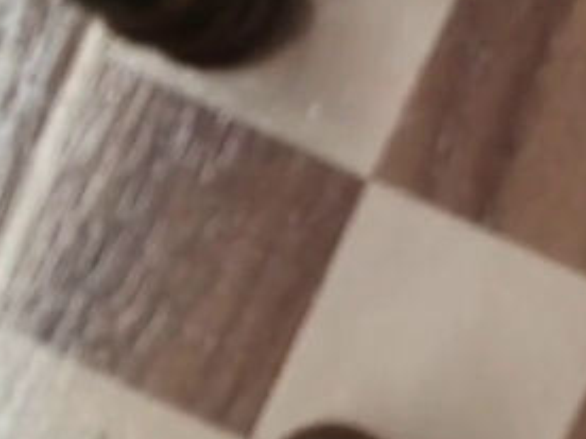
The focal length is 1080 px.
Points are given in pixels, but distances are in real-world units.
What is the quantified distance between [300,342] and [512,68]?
0.117 feet

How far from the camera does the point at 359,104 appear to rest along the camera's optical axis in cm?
10.9

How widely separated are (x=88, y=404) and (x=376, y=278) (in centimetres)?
3.4

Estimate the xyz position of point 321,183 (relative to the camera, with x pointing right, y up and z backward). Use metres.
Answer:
(0.003, 0.004, -0.110)

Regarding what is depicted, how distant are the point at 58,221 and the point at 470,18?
0.156ft

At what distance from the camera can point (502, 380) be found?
110 millimetres

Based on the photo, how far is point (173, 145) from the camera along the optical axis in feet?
0.365

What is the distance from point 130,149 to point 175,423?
29 millimetres

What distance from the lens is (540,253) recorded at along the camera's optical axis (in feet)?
0.356

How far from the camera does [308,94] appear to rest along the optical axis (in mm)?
109

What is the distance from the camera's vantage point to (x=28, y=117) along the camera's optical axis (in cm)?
11.3

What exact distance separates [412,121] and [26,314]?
0.046 metres

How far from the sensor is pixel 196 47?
3.64 inches

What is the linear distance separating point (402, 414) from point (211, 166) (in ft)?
0.106

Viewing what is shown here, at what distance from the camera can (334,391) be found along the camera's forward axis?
11.2cm

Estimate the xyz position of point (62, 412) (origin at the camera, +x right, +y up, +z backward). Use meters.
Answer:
(-0.025, -0.021, -0.116)

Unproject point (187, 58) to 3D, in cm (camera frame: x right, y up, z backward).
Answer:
(-1.0, 1.5, -9.9)

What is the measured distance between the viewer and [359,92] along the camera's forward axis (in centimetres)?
10.9
